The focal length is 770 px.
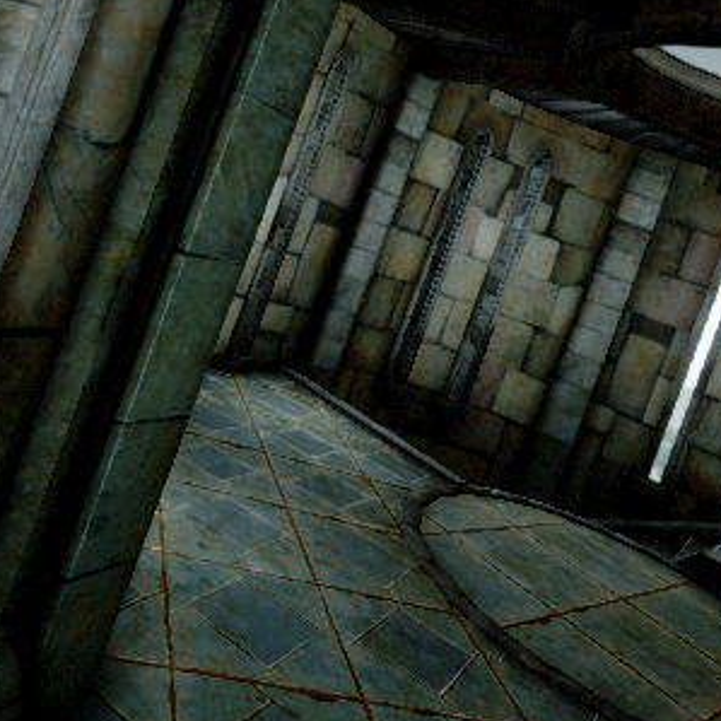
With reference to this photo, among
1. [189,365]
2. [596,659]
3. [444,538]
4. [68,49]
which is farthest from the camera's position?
[444,538]

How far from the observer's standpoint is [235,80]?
2470 millimetres

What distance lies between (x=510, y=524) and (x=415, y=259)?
148 inches

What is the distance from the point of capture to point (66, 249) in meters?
2.28

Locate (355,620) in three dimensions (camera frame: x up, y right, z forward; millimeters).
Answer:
(-1388, -40, 4673)

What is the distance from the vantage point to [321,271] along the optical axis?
9035mm

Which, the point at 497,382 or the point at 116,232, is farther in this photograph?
the point at 497,382

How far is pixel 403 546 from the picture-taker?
590cm

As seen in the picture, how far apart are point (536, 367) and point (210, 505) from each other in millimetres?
6269

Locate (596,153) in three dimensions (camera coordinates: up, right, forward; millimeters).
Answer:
(2763, 3112, 9965)

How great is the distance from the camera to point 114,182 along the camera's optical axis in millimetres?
2316

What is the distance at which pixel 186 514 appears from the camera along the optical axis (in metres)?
5.05

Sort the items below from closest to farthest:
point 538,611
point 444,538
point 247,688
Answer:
point 247,688
point 538,611
point 444,538

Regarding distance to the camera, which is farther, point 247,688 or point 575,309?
point 575,309

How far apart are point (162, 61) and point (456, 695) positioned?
3523mm

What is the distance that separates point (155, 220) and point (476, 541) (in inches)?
187

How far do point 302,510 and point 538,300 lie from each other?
5.65m

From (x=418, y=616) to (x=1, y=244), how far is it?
3.72 m

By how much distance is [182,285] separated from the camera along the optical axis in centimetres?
264

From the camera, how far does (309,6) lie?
256cm

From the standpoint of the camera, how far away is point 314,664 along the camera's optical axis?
414cm

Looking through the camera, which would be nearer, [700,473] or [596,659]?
[596,659]

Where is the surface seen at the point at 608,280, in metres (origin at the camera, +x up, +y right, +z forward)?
(1.10, 3.22, 10.19)
